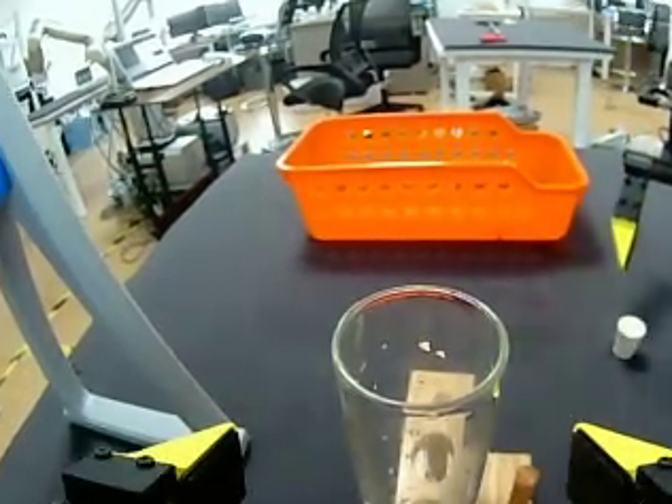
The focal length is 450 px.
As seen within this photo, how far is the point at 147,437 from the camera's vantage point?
0.28 metres

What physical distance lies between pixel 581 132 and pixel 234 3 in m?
4.79

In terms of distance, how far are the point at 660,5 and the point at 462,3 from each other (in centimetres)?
220.2

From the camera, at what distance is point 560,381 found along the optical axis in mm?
272

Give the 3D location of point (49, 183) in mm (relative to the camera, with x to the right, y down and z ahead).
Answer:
(-135, -32, 179)

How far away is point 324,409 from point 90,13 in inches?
236.22

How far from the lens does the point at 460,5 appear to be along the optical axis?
4.35 m

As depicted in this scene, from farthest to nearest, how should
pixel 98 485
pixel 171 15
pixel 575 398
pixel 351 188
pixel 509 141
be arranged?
1. pixel 171 15
2. pixel 509 141
3. pixel 351 188
4. pixel 575 398
5. pixel 98 485

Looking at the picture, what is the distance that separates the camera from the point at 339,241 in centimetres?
46.1

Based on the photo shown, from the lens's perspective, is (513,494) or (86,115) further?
(86,115)

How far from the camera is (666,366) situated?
0.842 feet

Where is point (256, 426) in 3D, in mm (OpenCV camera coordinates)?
(-57, 117, 288)

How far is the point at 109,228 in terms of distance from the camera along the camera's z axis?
2463 mm

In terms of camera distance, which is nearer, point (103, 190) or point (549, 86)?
point (103, 190)

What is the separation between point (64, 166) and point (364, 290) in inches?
115.05

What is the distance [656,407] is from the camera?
232 mm

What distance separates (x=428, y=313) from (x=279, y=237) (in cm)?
38.8

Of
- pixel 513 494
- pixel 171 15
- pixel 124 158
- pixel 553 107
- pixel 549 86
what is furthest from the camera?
pixel 171 15

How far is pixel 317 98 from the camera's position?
205.9 cm

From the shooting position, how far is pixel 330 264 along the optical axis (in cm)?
43.0

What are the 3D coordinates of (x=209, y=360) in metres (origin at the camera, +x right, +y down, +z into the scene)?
(-0.103, 0.086, 0.347)

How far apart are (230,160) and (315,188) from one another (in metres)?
2.37
